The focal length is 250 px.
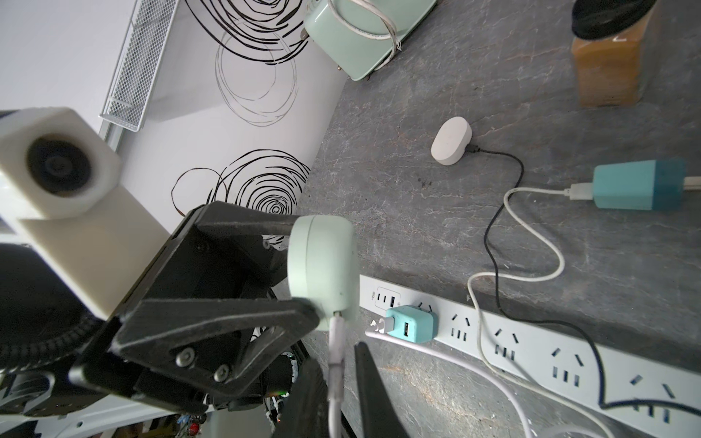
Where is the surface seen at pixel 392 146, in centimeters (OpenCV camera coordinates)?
(8.9, -13.6, 50.9)

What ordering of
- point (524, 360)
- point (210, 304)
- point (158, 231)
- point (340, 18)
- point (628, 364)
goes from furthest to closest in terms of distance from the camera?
point (340, 18)
point (524, 360)
point (628, 364)
point (158, 231)
point (210, 304)

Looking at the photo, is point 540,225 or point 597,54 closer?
point 597,54

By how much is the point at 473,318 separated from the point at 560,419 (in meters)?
0.096

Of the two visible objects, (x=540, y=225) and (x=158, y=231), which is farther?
(x=540, y=225)

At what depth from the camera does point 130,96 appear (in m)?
0.485

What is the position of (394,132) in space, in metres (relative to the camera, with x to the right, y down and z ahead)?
(0.096, -0.168, 0.523)

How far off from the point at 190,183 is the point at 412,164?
1.831ft

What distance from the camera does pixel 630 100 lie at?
0.785 feet

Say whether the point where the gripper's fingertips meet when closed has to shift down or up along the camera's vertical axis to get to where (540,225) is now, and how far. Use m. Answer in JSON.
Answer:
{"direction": "up", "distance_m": 0.042}

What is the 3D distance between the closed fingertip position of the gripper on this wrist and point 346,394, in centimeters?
42.1

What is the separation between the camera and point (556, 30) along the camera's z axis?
13.90 inches

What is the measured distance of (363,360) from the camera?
87 mm

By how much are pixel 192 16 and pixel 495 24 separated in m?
0.615

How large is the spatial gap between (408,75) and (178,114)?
0.539 metres

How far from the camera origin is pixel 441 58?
0.484 meters

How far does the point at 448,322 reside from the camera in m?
0.298

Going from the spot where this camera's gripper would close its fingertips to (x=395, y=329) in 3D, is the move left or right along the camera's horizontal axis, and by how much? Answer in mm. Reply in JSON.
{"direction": "right", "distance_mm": 56}

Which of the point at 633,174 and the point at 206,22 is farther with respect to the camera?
the point at 206,22

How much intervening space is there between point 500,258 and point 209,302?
0.300 metres

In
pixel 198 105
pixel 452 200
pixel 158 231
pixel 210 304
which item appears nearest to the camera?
pixel 210 304

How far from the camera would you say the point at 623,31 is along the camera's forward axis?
18.4 centimetres

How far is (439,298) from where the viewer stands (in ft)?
1.034

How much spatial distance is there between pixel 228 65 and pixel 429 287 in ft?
2.129

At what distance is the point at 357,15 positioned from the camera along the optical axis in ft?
1.587

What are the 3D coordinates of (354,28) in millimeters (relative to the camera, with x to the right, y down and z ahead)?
(9, -354, 493)

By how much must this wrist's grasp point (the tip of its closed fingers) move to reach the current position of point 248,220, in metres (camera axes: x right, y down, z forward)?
(-0.059, -0.049, 0.046)
